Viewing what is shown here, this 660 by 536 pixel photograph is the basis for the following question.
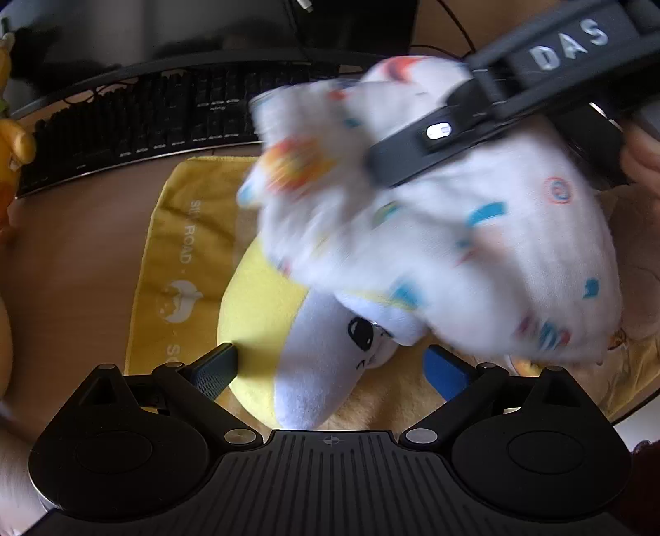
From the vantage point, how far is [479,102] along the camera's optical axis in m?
0.073

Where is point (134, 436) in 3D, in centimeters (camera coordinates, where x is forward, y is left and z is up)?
(5.3, 4.4, -3.7)

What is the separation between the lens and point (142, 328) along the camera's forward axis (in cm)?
20.6

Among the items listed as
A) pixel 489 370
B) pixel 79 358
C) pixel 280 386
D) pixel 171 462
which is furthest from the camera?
pixel 79 358

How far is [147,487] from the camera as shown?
0.040 m

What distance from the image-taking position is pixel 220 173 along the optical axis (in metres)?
0.291

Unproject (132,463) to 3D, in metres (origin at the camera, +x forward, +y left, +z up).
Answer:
(0.045, 0.041, -0.039)

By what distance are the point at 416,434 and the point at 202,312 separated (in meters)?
0.194

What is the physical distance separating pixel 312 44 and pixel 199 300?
0.286 meters

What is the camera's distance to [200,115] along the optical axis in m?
0.296

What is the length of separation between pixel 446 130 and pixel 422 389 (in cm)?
17.9

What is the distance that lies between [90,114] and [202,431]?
43.0 centimetres

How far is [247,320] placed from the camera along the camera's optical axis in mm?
132

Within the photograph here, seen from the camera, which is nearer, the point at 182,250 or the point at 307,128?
the point at 307,128

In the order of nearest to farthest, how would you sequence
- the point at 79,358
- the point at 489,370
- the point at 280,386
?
the point at 489,370 → the point at 280,386 → the point at 79,358

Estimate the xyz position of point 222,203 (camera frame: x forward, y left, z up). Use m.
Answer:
(0.272, 0.099, 0.066)

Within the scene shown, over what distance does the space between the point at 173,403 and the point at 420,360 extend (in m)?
0.181

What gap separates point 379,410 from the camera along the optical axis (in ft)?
0.641

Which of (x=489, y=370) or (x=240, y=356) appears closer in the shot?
(x=489, y=370)

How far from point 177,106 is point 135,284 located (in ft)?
0.709

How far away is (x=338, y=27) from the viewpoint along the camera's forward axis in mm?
252

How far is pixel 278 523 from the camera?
3.8 centimetres
